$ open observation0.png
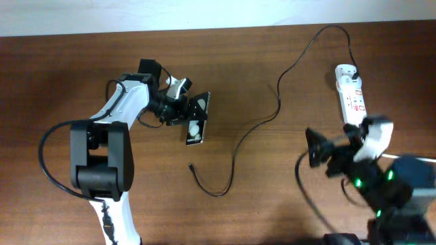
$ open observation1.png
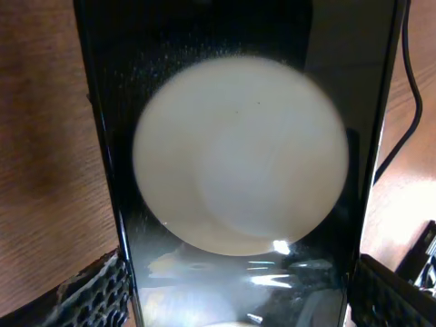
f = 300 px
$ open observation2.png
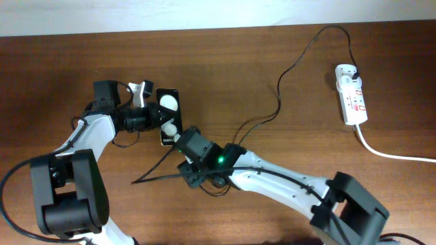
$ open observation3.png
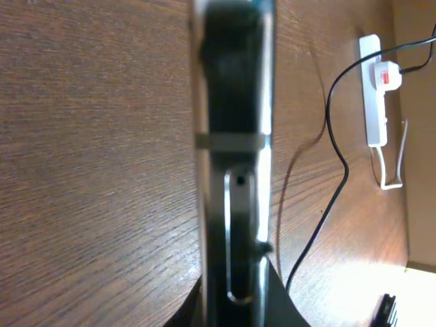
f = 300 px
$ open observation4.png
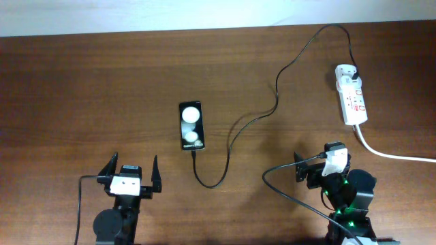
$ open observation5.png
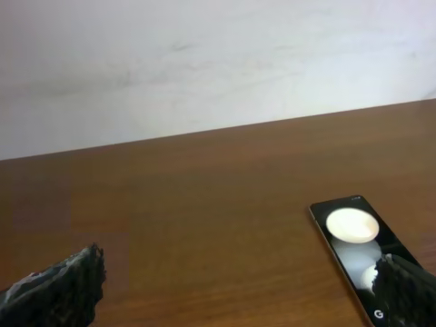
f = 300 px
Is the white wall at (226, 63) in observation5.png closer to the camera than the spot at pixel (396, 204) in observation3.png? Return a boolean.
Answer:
true
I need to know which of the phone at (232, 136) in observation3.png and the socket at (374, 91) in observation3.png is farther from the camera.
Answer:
the socket
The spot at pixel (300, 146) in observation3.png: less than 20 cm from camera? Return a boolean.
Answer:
false
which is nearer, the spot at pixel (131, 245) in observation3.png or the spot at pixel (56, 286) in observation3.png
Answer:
the spot at pixel (56, 286) in observation3.png
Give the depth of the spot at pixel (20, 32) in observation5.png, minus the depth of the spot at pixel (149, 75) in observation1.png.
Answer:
46.0 cm
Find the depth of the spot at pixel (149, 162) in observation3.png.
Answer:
around 18.2 cm
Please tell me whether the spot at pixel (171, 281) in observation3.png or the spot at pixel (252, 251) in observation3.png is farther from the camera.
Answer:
the spot at pixel (171, 281) in observation3.png
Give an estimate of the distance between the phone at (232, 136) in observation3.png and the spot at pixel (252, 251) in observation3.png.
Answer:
around 2.5 cm
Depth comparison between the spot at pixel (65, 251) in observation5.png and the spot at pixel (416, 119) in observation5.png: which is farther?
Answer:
the spot at pixel (416, 119) in observation5.png
